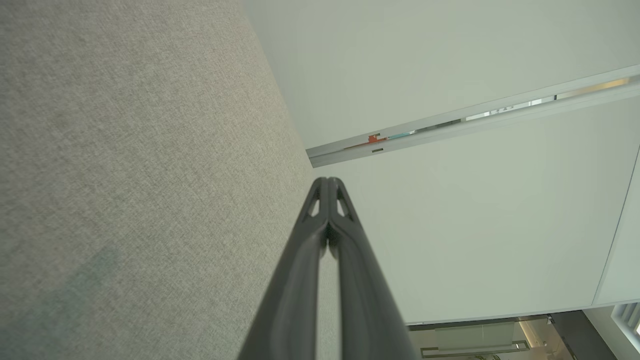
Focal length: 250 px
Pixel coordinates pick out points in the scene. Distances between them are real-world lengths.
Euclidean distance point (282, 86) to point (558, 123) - 78.4 cm
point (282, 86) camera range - 71.6 cm
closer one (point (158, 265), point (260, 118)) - point (158, 265)
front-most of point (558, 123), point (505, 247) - point (558, 123)
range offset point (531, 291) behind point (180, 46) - 75.8 cm
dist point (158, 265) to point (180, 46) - 18.0 cm
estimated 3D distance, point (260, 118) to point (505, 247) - 101.3 cm
